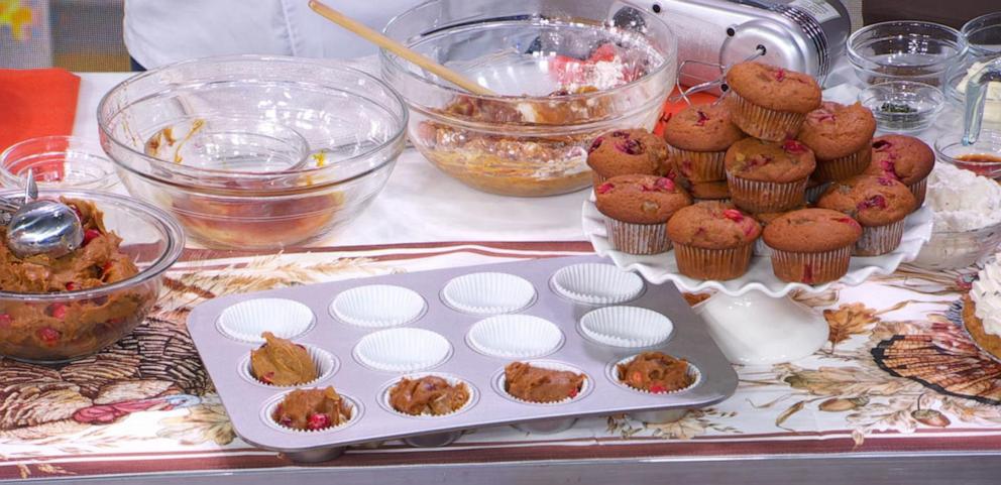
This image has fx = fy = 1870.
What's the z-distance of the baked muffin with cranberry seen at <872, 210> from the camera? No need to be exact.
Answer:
1.4m
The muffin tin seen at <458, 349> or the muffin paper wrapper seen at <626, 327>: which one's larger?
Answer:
the muffin tin
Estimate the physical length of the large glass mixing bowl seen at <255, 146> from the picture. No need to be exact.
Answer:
0.3m
